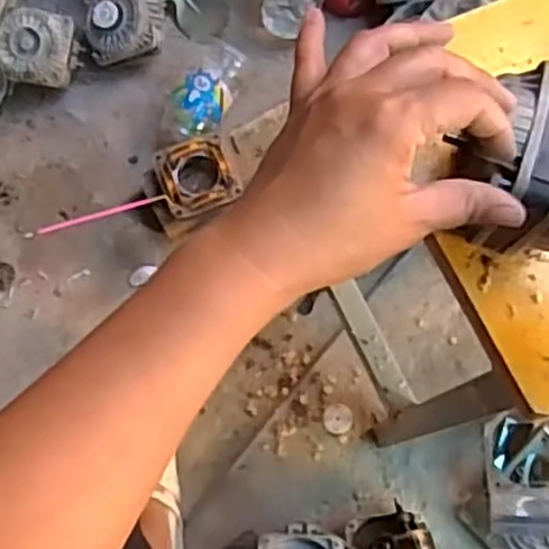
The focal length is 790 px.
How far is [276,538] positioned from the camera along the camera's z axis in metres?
0.771

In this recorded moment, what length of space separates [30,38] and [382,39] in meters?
0.621

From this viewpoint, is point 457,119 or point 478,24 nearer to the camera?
point 457,119

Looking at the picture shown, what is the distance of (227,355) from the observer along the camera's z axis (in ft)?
1.061

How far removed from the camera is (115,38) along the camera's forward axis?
0.879m

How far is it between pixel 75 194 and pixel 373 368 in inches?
16.22

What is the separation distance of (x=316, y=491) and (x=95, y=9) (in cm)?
57.6

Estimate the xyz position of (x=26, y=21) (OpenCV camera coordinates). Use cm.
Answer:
(-27.8, -28.3, 86.9)

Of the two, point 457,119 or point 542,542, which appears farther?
point 542,542

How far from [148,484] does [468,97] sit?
0.691ft

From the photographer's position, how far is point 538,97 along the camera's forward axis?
377 mm

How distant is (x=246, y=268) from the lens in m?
0.320

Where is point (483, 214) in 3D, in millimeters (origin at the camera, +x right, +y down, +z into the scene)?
(95, -27, 358)

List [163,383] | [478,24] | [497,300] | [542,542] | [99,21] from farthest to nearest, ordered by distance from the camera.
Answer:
[99,21] > [542,542] > [478,24] > [497,300] > [163,383]

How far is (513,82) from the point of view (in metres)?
0.385

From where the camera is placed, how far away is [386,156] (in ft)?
1.052

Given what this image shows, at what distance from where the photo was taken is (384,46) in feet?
1.193

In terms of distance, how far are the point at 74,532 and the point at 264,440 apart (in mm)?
546

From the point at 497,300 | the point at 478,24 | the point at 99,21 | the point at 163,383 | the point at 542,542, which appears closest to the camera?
the point at 163,383

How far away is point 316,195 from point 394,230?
3.9 centimetres

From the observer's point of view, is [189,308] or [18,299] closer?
[189,308]

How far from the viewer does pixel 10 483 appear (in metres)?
0.300

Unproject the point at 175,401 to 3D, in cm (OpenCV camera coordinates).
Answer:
(-3.9, 5.0, 31.7)
